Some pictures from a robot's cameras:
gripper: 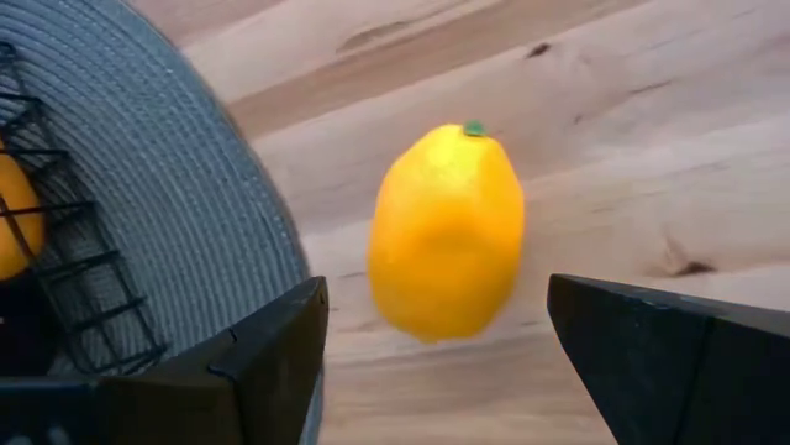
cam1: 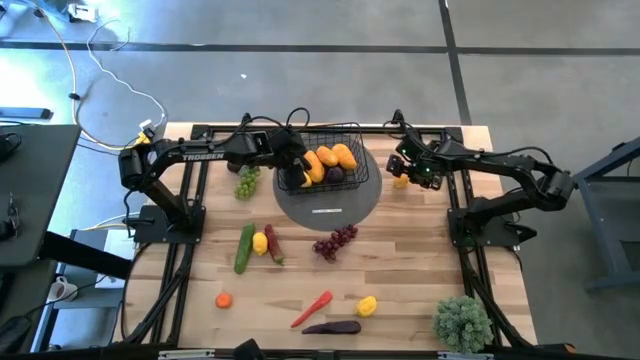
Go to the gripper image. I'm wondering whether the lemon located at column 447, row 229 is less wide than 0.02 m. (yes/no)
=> no
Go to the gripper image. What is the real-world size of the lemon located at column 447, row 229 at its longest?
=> 0.063 m
